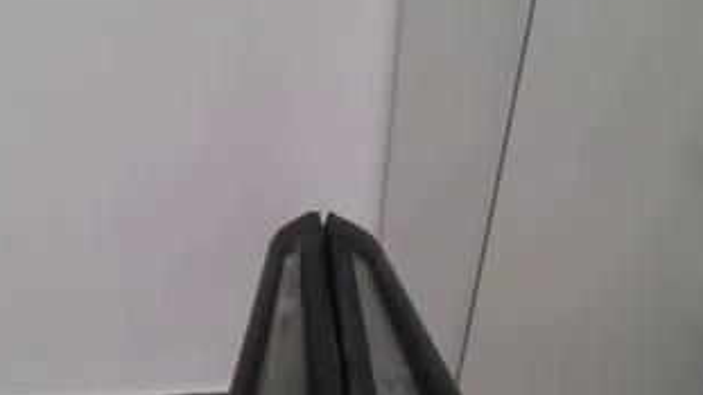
[request] Is point column 672, row 3 more remote from the camera than point column 469, row 364?
[reply] No.
[request] How far into the scene is point column 532, row 323, counting from the camera? Report lengths in cm.
[reply] 59.7 cm.
[request] Say whether point column 502, row 220 is located less than 27 cm from the camera that shot this.
[reply] No.
[request] i need the depth for point column 514, row 68
Report lengths in cm.
[reply] It's about 47.3 cm away.
[request] How far apart, point to point, are point column 129, row 21 and point column 469, row 364? Report lengths in cm.
[reply] Roughly 42.8 cm.
[request] Find which of point column 129, row 21 and point column 191, row 290 lies farther from the camera.
[reply] Point column 191, row 290 is further.
[request] In the actual world, point column 514, row 68 is how far from point column 191, row 290? Report lengths in cm.
[reply] About 48.7 cm, straight-line.
[request] In the actual world, point column 672, row 3 is how far from point column 502, row 220? Report lengths in cm.
[reply] Looks like 16.6 cm.
